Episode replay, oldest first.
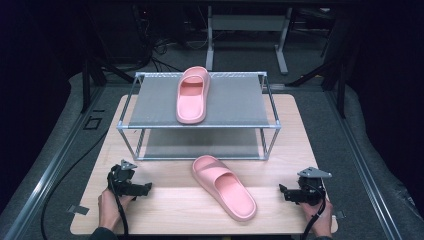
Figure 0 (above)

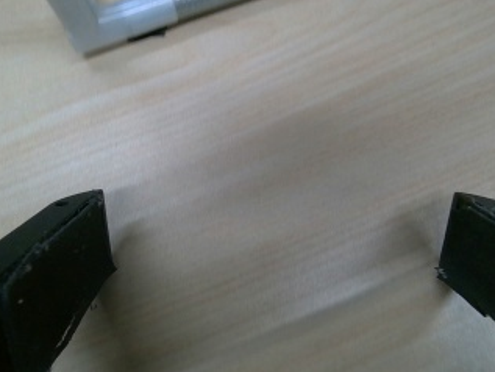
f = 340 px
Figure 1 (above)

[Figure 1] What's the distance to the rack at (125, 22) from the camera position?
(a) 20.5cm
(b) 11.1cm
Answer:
b
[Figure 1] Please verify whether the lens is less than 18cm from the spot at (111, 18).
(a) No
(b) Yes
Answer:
b
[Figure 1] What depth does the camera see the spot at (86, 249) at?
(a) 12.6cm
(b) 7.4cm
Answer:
b
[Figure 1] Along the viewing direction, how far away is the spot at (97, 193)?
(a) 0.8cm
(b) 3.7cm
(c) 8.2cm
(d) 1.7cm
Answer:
c
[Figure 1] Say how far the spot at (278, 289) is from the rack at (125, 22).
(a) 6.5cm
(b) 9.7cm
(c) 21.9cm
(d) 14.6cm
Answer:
b
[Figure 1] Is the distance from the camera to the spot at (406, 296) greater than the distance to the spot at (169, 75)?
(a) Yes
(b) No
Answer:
b
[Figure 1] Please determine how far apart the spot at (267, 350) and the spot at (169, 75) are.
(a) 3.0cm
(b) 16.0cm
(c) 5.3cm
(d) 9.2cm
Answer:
d
